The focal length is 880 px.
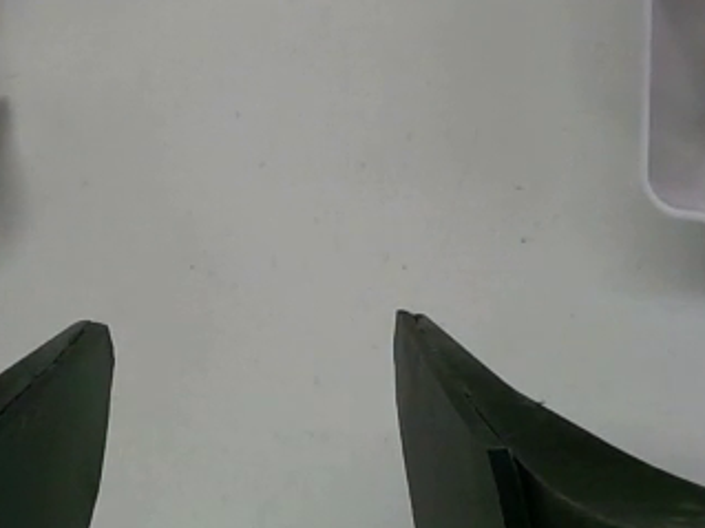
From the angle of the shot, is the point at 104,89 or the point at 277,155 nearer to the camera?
the point at 277,155

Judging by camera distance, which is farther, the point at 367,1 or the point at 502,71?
the point at 367,1

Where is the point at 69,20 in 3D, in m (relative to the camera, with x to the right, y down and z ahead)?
(-0.138, -0.119, 0.412)

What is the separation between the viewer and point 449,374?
11.4 centimetres

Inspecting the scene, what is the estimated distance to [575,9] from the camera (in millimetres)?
283

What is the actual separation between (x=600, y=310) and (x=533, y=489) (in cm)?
21.1

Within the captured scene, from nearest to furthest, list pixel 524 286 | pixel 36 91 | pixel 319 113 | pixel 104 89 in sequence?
pixel 524 286
pixel 319 113
pixel 104 89
pixel 36 91

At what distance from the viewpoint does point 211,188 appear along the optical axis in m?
0.363

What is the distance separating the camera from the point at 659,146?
0.667ft

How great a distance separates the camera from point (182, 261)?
0.372 metres

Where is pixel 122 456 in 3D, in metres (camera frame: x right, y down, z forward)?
(-0.104, 0.086, 0.391)

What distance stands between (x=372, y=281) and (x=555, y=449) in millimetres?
233

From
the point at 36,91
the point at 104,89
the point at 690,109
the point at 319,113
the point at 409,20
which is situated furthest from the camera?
the point at 36,91

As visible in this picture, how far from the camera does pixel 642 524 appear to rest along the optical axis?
0.208ft

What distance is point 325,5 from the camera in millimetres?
333

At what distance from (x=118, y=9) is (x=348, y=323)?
0.617ft

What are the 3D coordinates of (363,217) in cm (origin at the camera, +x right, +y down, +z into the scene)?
(0.4, -1.7, 32.5)

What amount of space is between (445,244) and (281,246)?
0.231ft

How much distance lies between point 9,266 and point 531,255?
274 millimetres

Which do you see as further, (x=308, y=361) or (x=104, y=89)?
(x=104, y=89)

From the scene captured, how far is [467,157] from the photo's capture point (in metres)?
0.303

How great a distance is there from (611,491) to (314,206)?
26.4cm

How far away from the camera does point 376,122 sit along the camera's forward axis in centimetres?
32.2
